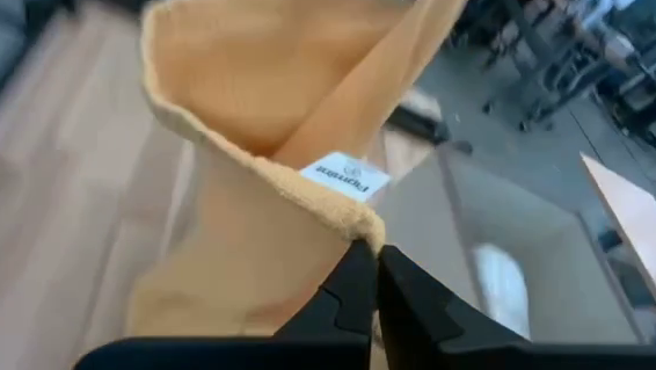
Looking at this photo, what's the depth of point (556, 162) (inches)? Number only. 128.8
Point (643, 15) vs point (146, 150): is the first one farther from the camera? Yes
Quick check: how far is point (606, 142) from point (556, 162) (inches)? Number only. 57.1
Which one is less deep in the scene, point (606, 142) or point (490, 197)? point (490, 197)
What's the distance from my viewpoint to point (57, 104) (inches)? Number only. 17.6
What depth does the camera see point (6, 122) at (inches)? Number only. 16.0
